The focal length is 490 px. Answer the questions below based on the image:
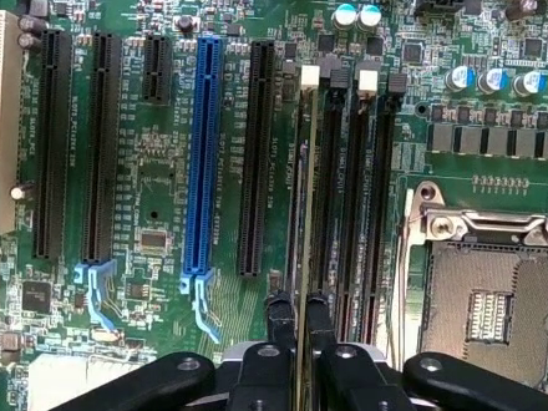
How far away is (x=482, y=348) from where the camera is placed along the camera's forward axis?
199 mm

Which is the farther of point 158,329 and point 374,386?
point 158,329

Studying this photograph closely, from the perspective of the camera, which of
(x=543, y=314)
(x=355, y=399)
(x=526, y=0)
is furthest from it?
(x=543, y=314)

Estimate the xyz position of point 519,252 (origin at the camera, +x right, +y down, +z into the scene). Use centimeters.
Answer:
(9.6, 1.8, 19.5)

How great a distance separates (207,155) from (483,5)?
0.122 meters

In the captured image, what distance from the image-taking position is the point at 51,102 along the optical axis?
0.600 ft

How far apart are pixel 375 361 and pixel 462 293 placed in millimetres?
99

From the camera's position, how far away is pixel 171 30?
19.0 cm

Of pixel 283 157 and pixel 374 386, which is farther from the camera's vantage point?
pixel 283 157

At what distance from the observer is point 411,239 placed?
0.195 meters

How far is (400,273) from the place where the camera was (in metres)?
0.191

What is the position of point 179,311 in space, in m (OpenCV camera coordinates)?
(-0.038, 0.043, 0.202)

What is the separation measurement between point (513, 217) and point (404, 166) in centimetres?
4.7

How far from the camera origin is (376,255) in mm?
194

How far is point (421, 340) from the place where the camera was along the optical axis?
0.199 m

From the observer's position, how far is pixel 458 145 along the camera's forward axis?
188 mm

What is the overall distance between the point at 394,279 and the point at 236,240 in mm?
64

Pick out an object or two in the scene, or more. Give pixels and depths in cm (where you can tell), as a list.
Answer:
- ram (304, 182)
- processor socket (496, 295): 19.7 cm
